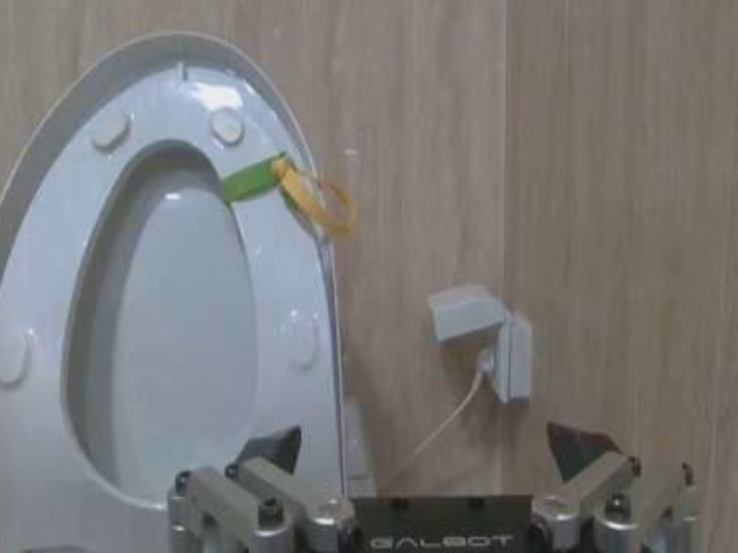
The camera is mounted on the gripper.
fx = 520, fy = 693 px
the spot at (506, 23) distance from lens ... 89.2cm
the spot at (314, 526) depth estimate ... 13.0cm
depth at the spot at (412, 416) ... 92.5cm
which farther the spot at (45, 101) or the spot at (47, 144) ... the spot at (45, 101)
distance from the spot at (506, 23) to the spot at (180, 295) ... 63.6cm
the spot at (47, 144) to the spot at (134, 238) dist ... 11.5cm
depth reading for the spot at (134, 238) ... 62.5cm
